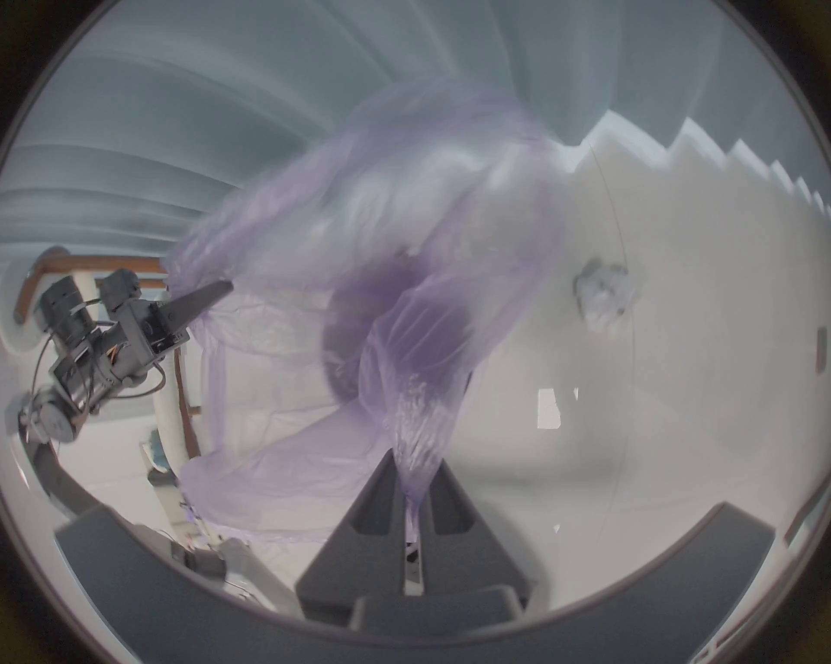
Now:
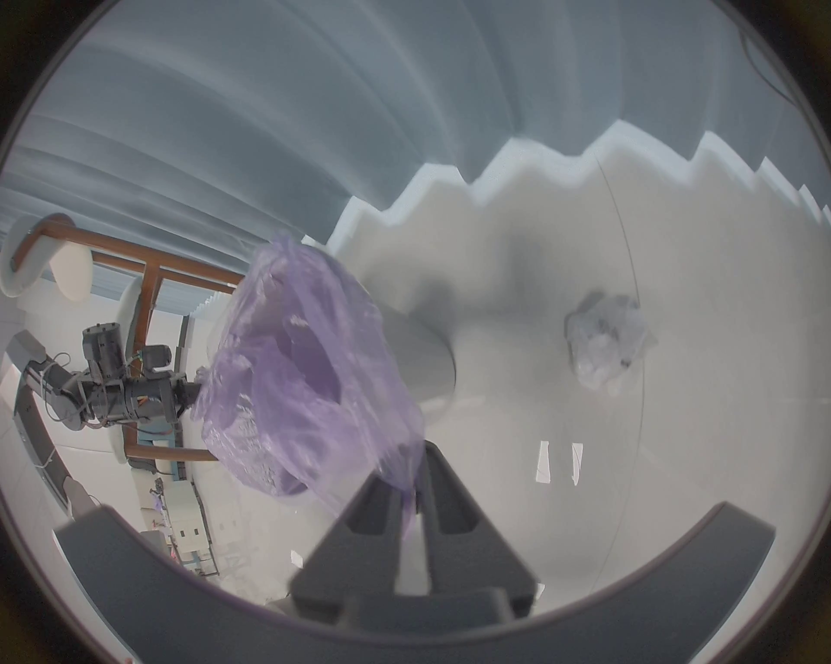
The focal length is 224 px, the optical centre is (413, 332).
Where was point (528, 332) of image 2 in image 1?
[546, 292]
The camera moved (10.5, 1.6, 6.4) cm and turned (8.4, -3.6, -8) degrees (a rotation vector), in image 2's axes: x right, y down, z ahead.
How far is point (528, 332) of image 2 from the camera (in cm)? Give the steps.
Same point in image 1: (546, 292)
Lens distortion: too large to triangulate
Estimated depth: about 27.5 cm
